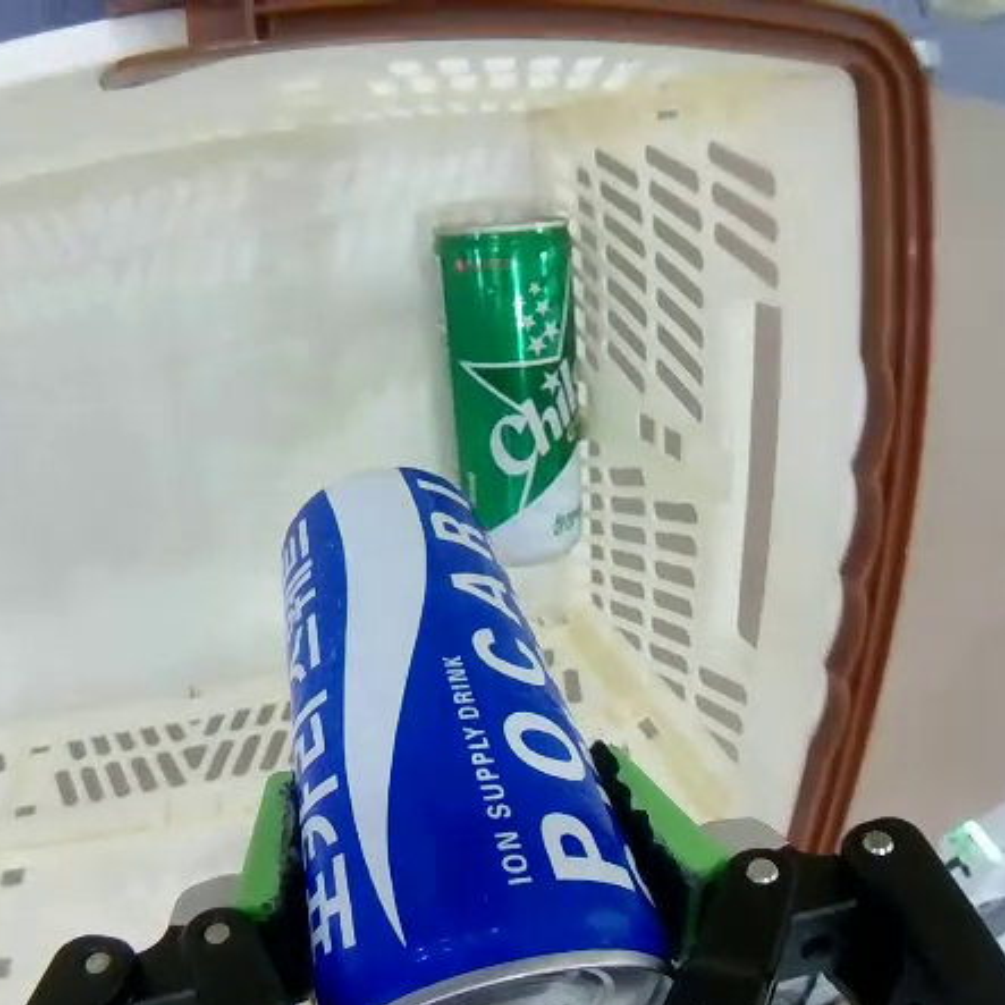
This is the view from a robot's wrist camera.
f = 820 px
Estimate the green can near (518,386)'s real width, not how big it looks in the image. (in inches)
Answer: Close to 1.9 in.
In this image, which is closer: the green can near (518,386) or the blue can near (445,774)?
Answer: The blue can.
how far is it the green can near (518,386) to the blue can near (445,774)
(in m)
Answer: 0.209 m or so.
